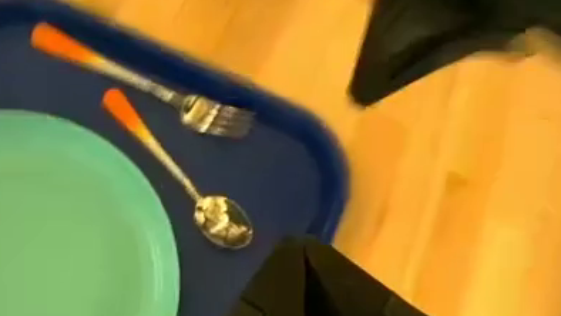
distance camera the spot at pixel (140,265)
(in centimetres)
Its depth is about 33.9 centimetres.

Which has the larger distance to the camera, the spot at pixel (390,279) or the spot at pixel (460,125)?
The spot at pixel (460,125) sits farther back.

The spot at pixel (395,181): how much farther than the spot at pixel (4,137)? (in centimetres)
About 8.9 centimetres.

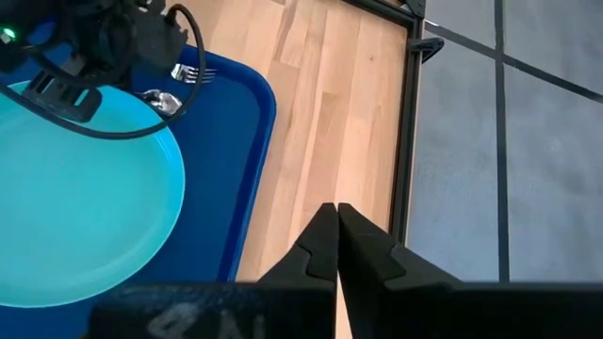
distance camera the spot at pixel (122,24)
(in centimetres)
Its depth is about 27.1 centimetres.

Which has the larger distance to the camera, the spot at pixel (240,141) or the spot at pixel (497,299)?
The spot at pixel (240,141) sits farther back.

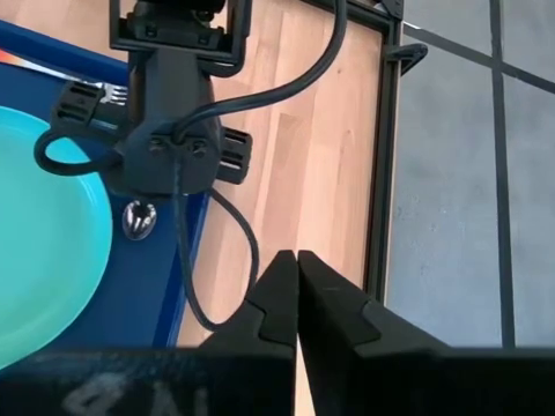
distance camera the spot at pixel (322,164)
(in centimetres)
Its depth is about 51.3 centimetres.

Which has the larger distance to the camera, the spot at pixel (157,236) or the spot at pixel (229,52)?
The spot at pixel (157,236) sits farther back.

